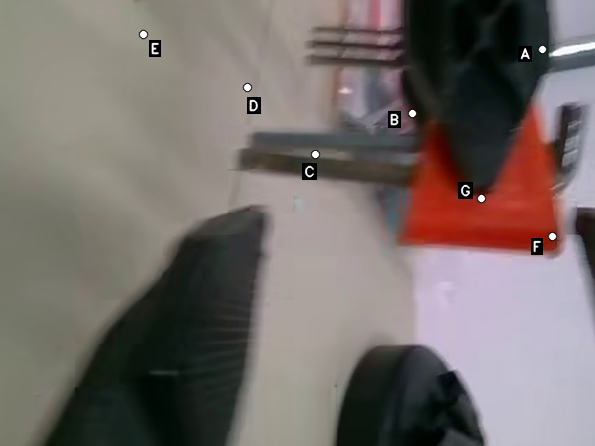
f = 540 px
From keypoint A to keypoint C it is 4.8 cm.
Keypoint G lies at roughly 9.3 cm from the camera.
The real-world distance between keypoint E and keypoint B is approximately 11.9 cm.
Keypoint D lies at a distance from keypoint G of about 19.1 cm.
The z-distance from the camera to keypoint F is 9.1 cm.
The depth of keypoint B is 10.9 cm.
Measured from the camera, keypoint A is 9.0 cm away.
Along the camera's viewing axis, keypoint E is 18.8 cm out.
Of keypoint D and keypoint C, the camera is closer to keypoint C.
